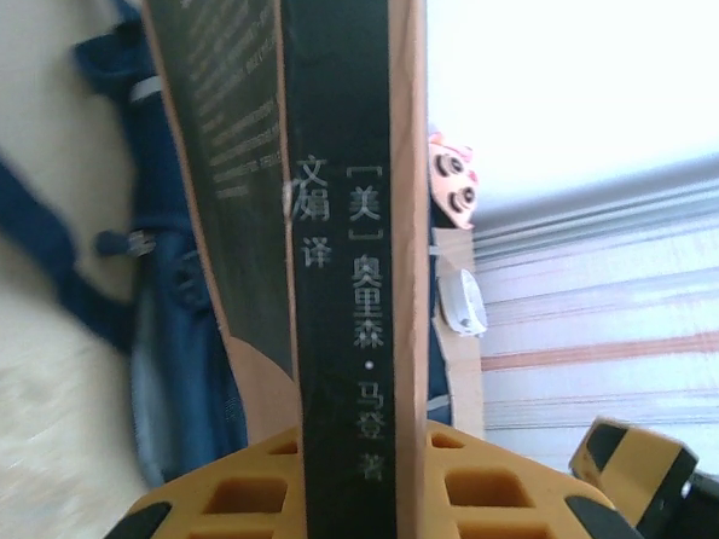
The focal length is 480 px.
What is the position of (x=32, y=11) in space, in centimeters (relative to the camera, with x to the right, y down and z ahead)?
(-17.3, -13.6, 24.9)

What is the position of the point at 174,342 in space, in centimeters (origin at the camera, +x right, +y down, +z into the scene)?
(-9.3, 3.7, 23.8)

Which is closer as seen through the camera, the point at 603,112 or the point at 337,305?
the point at 337,305

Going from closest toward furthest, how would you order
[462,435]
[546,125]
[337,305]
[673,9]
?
[337,305] < [462,435] < [673,9] < [546,125]

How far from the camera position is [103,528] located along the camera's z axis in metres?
0.228

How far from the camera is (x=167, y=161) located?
0.252 m

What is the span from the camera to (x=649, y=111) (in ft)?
2.209

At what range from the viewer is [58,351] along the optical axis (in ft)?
0.747

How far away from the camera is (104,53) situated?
0.878ft

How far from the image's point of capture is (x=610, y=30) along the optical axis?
56.1 centimetres

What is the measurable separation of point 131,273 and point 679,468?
312mm

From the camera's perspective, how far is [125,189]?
10.89 inches

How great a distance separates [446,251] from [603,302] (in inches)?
11.55

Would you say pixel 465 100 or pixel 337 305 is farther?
pixel 465 100

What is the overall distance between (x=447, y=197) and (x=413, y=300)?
0.572 m

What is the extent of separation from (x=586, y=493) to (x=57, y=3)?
0.332 m

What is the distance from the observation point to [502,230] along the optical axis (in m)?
0.969
